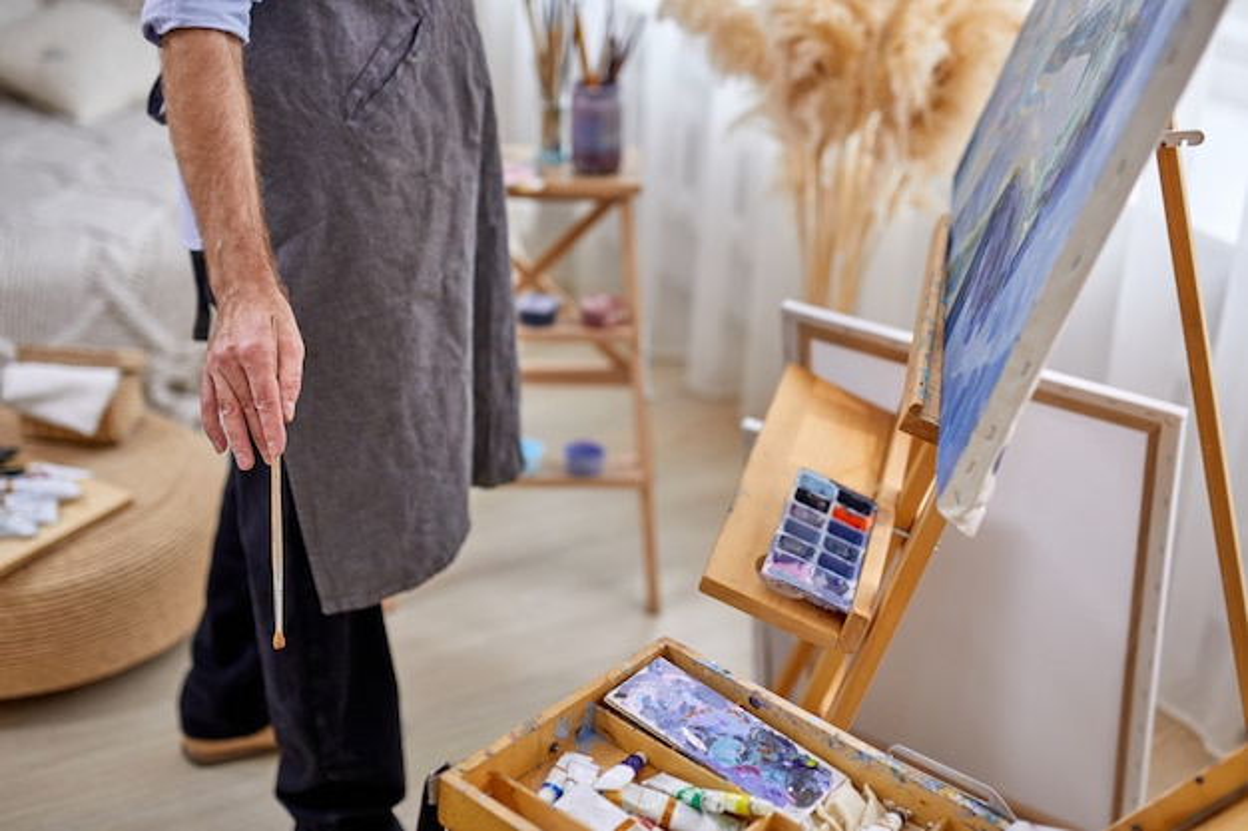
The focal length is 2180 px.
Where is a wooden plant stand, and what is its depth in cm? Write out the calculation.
Location: (603, 339)
Edge pixels: (567, 168), (650, 610)
Span in pixels = sqrt((650 - 567)^2 + (610 - 168)^2) = 450 px
Physical span ≈ 77.8 cm
Depth = focal length * physical span / span in pixels = 2180 * 77.8 / 450 = 376.9 cm
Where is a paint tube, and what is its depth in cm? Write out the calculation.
Location: (710, 798)
Edge pixels: (644, 782), (774, 810)
Span in pixels = sqrt((774 - 644)^2 + (810 - 782)^2) = 133 px
Physical span ≈ 13.2 cm
Depth = focal length * physical span / span in pixels = 2180 * 13.2 / 133 = 216.4 cm
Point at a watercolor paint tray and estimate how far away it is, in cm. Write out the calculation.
Location: (724, 738)
Edge pixels: (626, 680), (826, 796)
Span in pixels = sqrt((826 - 626)^2 + (796 - 680)^2) = 231 px
Physical span ≈ 23.9 cm
Depth = focal length * physical span / span in pixels = 2180 * 23.9 / 231 = 225.5 cm
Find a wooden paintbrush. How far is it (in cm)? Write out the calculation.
Location: (278, 554)
Edge pixels: (274, 457), (280, 648)
Span in pixels = sqrt((280 - 274)^2 + (648 - 457)^2) = 191 px
Physical span ≈ 20.0 cm
Depth = focal length * physical span / span in pixels = 2180 * 20.0 / 191 = 228.3 cm
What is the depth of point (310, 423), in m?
2.70
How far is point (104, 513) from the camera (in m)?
3.44
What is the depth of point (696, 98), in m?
4.75
